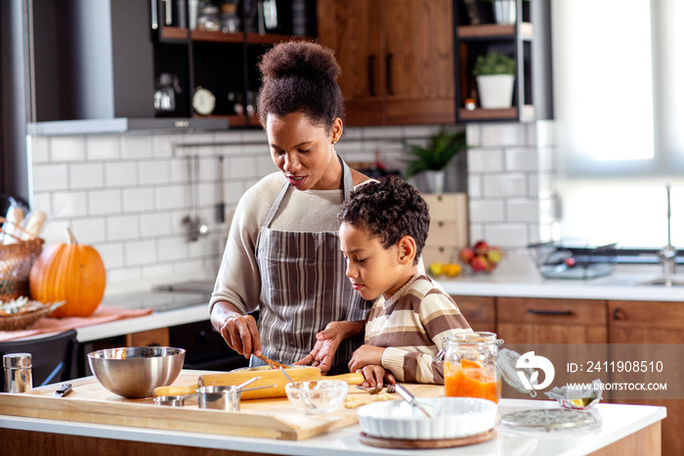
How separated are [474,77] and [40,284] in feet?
7.89

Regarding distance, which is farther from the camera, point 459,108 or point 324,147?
point 459,108

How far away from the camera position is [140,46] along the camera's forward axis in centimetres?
429

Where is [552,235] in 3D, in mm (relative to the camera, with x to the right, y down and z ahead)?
(1111, 39, 5176)

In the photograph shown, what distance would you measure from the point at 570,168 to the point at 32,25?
2790mm

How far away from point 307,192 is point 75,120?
194cm

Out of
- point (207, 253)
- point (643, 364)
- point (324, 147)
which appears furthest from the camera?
point (207, 253)

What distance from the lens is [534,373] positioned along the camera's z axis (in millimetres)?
2184

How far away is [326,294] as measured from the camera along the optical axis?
262cm

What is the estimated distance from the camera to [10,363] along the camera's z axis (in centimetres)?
231

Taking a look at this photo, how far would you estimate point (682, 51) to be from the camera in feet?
16.1

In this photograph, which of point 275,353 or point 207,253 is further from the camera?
point 207,253

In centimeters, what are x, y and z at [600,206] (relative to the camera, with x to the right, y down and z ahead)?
(136, -11, 516)

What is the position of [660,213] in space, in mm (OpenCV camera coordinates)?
(1622, -72, 5004)

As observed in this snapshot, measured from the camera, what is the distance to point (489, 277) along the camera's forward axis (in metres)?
4.92

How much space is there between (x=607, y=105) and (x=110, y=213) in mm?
2593

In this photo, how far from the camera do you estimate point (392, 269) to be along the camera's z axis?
2.33 m

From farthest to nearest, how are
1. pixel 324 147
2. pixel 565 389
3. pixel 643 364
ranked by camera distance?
pixel 643 364 > pixel 324 147 > pixel 565 389

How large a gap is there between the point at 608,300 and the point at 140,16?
241cm

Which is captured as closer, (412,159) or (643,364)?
(643,364)

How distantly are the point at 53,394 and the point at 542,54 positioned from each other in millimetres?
3588

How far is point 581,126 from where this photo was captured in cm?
520

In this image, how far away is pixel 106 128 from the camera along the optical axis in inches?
161
